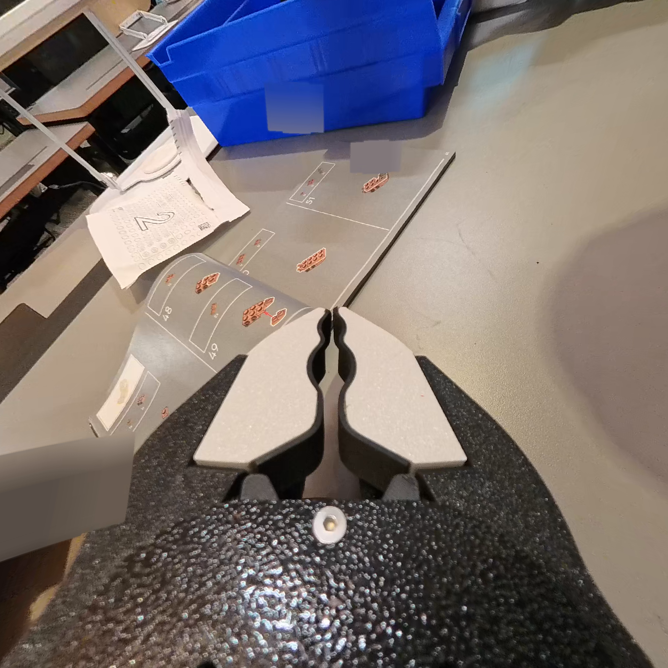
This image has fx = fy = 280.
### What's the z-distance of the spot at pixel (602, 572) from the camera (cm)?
10.4

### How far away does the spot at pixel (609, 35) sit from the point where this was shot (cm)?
24.0

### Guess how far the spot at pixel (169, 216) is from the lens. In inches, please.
12.4

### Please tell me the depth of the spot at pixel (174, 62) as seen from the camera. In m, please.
0.287

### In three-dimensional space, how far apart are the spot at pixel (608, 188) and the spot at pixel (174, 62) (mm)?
399

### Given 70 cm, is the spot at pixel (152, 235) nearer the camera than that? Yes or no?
yes

